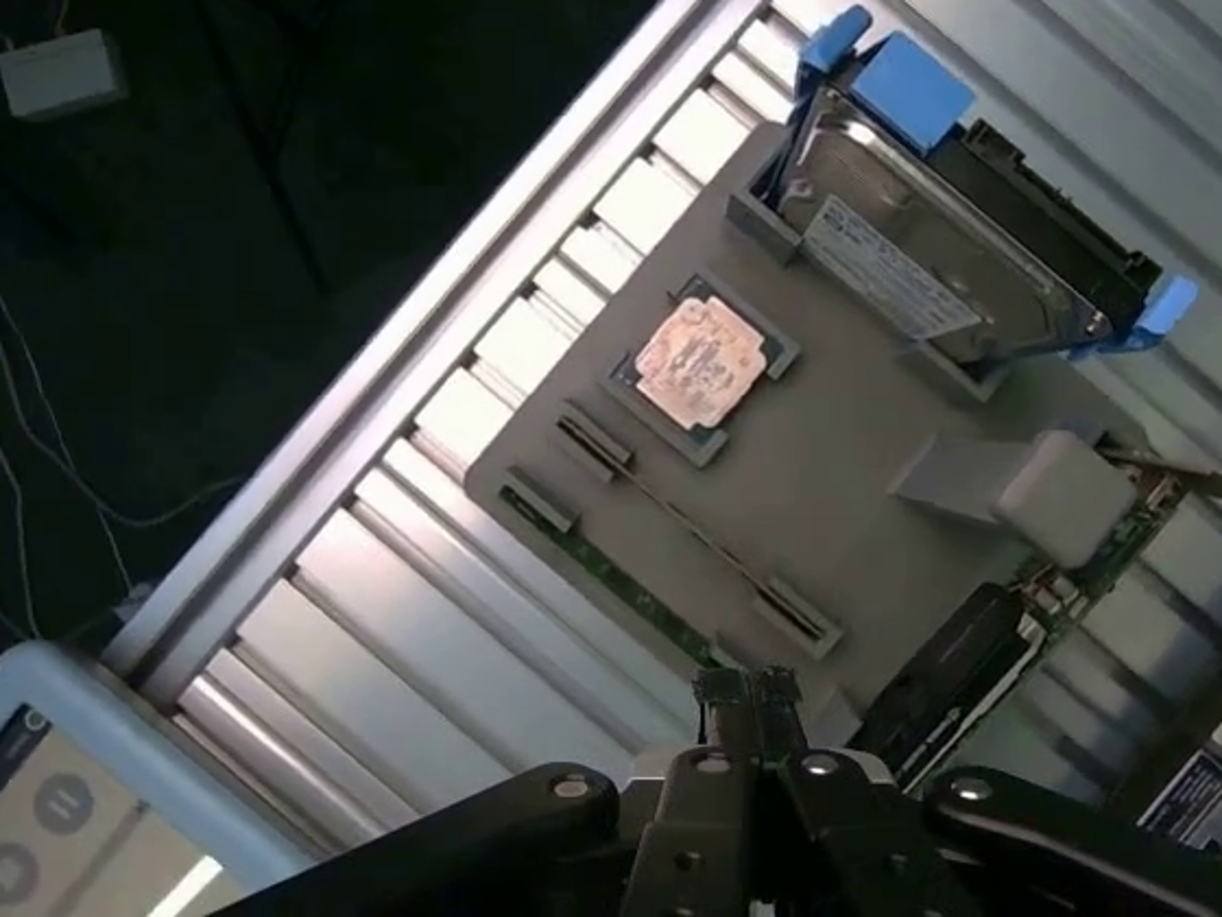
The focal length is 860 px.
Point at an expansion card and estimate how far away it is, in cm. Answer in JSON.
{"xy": [974, 660], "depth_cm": 29.3}
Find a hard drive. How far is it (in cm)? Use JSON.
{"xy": [952, 243], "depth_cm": 23.6}
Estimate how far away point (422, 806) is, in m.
0.37
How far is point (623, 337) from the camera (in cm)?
36.5
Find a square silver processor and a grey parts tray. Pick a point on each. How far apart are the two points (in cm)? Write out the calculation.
Square silver processor: pixel (701, 359), depth ≈ 35.1 cm
Grey parts tray: pixel (887, 398), depth ≈ 36.4 cm
Offset across the image ≈ 8.0 cm
Depth offset = 36.4 − 35.1 = 1.3 cm
Total distance = √(offset across the image² + depth offset²) = √(8.0² + 1.3²) = 8.1 cm
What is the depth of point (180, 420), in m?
1.22
